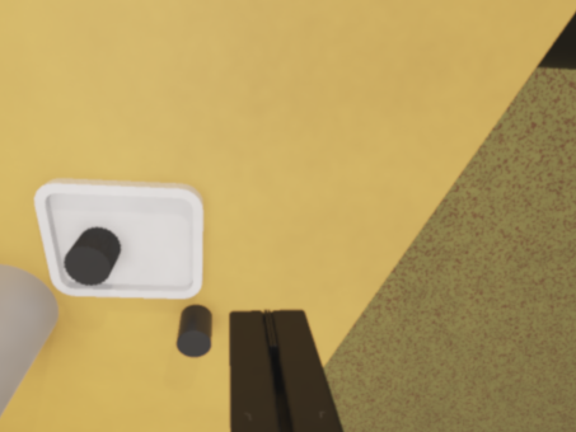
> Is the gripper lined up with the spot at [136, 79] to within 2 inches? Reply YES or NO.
NO
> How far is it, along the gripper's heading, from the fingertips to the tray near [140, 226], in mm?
172 millimetres
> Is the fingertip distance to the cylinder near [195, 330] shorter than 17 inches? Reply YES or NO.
YES
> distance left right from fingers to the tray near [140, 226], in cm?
7.5 centimetres left
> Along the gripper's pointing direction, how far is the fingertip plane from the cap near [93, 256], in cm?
14.1 centimetres
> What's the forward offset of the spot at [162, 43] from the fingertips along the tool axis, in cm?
17.0 centimetres
